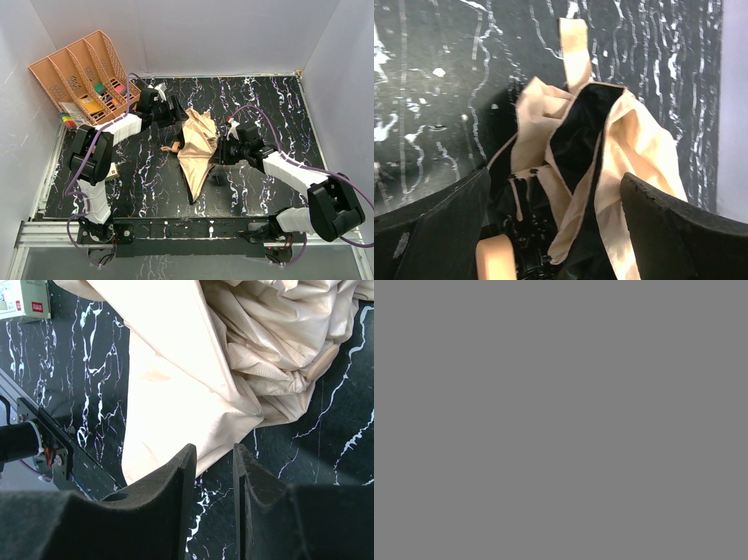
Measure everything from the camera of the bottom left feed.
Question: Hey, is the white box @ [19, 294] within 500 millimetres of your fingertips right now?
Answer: Yes

